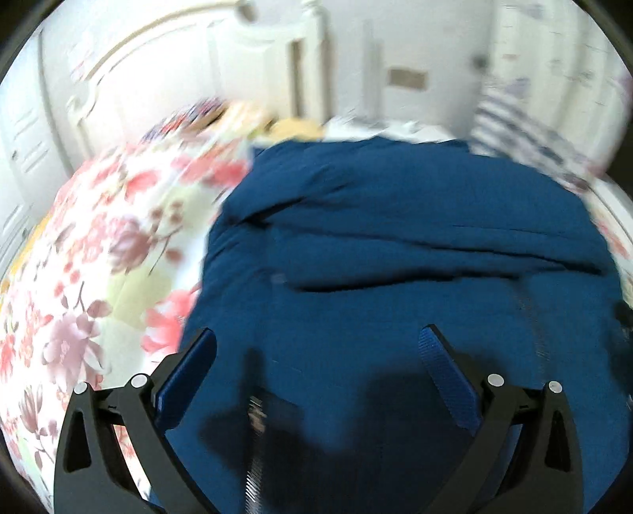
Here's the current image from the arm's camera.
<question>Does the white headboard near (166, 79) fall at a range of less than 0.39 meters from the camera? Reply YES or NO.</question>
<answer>NO</answer>
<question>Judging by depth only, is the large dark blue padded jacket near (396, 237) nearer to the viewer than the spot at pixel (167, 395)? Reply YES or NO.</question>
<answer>NO</answer>
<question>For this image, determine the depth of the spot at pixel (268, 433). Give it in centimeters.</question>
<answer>roughly 10.2 centimeters</answer>
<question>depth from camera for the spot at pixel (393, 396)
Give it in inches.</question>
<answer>roughly 4.4 inches</answer>
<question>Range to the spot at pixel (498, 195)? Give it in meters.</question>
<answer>roughly 0.181 meters</answer>
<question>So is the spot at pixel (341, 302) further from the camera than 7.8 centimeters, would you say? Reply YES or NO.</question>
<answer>YES</answer>
